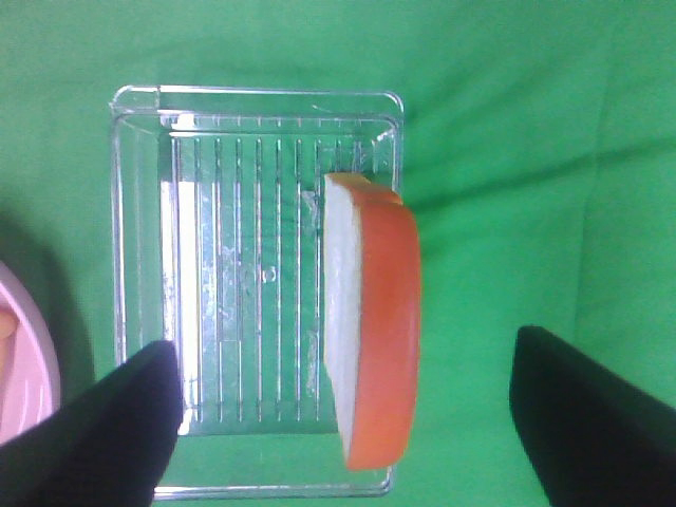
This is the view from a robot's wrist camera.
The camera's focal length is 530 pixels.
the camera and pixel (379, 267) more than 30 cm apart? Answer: nope
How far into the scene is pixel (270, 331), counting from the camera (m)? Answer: 0.300 m
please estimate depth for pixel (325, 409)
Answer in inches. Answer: 12.1 in
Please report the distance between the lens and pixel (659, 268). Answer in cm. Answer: 30.8 cm
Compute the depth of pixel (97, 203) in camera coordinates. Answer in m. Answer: 0.287 m
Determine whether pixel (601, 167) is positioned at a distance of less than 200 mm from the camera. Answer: nope
